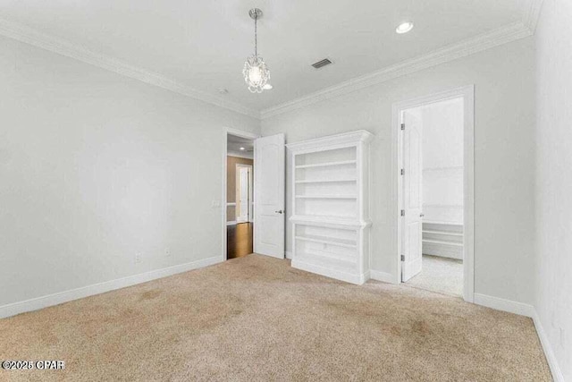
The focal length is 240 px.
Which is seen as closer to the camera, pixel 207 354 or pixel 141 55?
pixel 207 354

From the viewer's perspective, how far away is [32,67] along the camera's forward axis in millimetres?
2600

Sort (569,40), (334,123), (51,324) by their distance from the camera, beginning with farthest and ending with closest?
(334,123) → (51,324) → (569,40)

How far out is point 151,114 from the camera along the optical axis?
3.54m

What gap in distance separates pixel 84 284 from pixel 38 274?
1.45 ft

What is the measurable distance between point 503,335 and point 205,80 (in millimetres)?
4566

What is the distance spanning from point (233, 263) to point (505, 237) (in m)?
3.75

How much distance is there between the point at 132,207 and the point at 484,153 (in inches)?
173

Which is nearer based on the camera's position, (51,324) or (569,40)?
(569,40)

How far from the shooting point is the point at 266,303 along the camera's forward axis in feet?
8.92

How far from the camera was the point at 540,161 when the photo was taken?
214 centimetres

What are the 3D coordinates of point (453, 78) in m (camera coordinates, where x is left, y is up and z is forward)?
(-1.98, 1.33, 2.87)

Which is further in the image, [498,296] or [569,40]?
[498,296]

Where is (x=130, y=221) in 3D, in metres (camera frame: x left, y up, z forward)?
(2.12, -0.41, 3.31)

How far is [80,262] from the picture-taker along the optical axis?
289cm

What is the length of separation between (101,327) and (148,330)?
0.47 metres

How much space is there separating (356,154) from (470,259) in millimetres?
1909

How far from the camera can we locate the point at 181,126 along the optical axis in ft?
12.8

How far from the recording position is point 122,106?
3.26 m

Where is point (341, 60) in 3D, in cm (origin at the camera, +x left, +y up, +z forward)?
(-73, 169, 315)

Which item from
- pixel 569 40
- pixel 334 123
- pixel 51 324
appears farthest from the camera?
pixel 334 123

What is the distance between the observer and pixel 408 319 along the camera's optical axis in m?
2.36

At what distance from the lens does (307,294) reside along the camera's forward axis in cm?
297
